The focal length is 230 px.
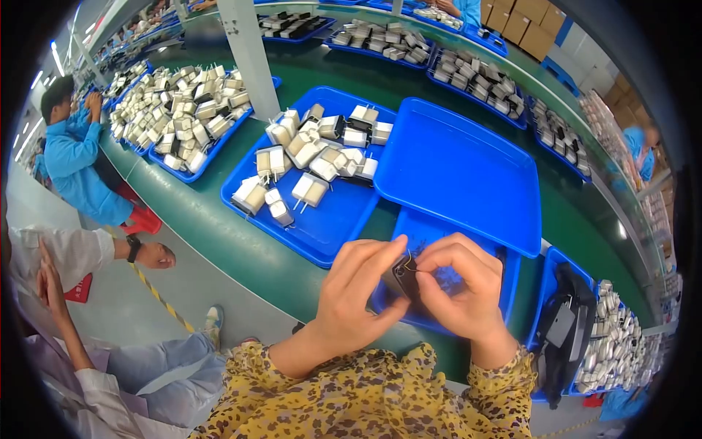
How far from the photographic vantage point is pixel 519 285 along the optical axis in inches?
12.05

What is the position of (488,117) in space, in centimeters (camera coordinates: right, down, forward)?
(44.6, -33.3, 56.0)

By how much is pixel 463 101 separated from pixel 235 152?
2.207ft

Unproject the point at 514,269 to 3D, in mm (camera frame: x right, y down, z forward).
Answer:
(298, 86, 319)

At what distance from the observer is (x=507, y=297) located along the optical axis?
0.305m

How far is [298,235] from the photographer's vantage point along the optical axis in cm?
35.1

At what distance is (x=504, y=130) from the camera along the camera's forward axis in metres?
0.547

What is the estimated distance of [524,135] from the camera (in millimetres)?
562

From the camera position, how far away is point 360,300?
17.7 centimetres

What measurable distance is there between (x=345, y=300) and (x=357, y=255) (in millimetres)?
42

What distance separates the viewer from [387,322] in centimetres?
20.4

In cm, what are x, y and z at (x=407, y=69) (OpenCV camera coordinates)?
(20.2, -52.8, 63.1)

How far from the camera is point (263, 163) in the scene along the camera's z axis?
340mm

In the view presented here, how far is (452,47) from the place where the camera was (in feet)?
2.585
